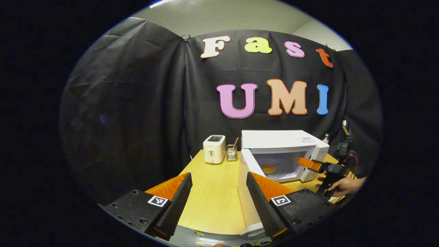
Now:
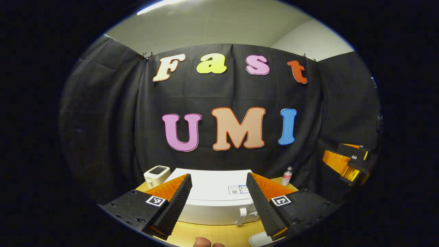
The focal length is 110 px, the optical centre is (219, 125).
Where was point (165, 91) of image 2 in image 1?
[216, 65]
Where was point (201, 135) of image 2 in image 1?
[257, 102]
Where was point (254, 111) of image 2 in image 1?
[298, 84]
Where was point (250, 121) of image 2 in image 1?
[296, 91]
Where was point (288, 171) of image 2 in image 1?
[326, 137]
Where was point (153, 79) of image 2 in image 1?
[201, 56]
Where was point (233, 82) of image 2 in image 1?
[279, 60]
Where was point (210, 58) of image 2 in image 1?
[255, 41]
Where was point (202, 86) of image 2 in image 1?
[254, 62]
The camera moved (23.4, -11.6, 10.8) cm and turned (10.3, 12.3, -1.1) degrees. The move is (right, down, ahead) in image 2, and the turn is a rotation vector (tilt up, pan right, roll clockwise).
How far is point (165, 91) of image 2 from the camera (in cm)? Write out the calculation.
Match in image 1: (216, 65)
Lens distortion: too large to triangulate
Depth ≈ 73.1 cm
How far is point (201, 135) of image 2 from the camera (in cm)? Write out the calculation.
Match in image 1: (257, 102)
Lens distortion: too large to triangulate
Depth ≈ 71.7 cm
